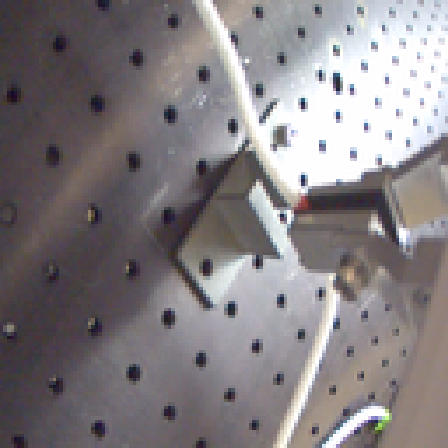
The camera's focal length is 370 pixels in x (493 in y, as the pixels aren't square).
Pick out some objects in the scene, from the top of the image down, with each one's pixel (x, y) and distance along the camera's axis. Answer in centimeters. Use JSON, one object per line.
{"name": "gray metal bracket", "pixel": [239, 222], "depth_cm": 17.0}
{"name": "white cable", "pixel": [369, 414], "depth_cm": 26.2}

